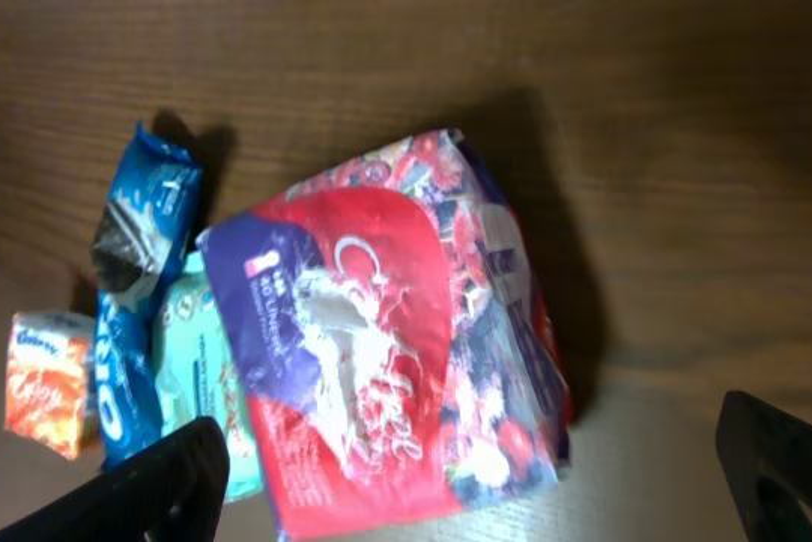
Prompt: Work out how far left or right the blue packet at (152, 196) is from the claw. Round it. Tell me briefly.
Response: 14 cm to the left or so.

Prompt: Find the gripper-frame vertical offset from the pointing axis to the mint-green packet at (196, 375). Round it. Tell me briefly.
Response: The gripper should go 7 cm down.

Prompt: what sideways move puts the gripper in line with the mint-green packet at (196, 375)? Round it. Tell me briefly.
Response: 12 cm to the left, approximately.

